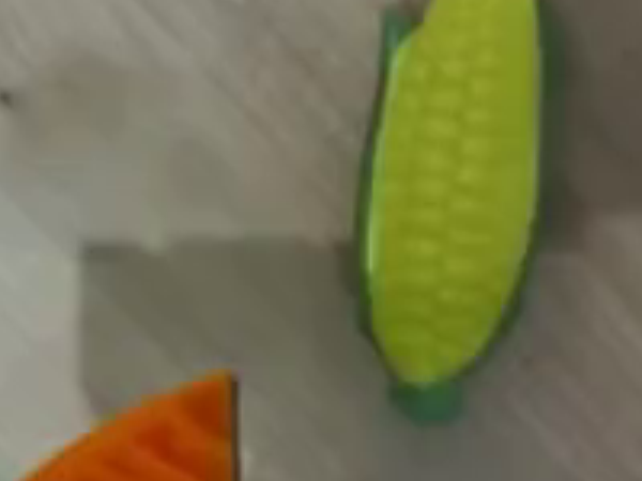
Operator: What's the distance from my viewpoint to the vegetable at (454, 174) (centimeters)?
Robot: 23.7 centimetres
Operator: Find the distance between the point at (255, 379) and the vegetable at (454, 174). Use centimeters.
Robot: 7.1 centimetres
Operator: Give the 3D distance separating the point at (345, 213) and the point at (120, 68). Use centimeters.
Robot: 5.8 centimetres
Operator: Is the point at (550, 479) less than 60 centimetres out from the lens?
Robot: Yes
